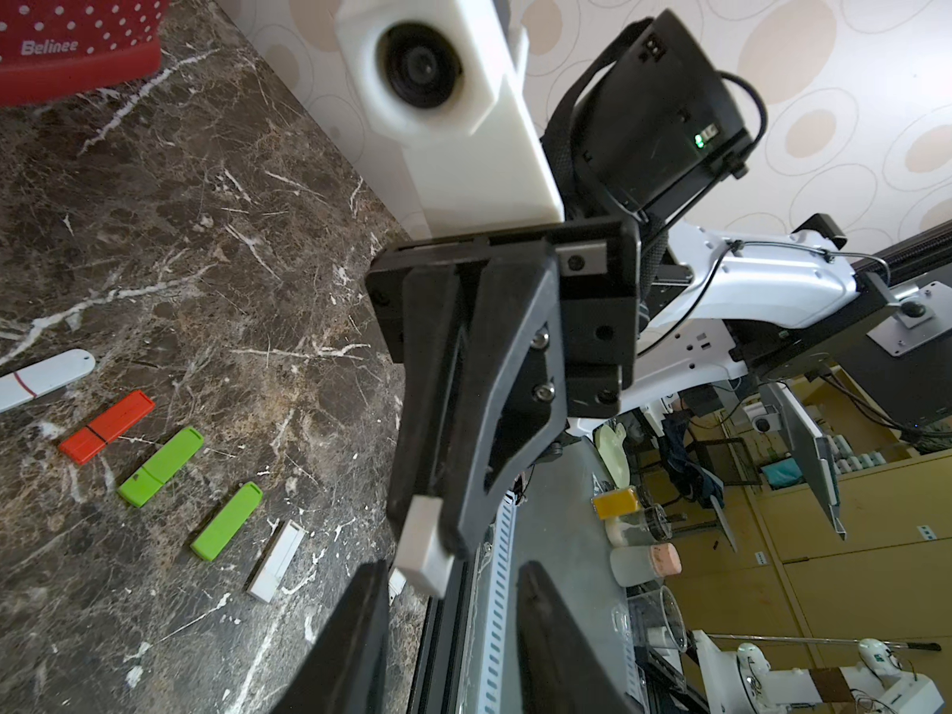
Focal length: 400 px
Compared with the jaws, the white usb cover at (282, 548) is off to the left.
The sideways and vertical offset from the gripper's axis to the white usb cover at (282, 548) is 13.5 centimeters to the left and 18.7 centimeters down.
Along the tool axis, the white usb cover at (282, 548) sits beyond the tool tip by 16.1 centimeters.
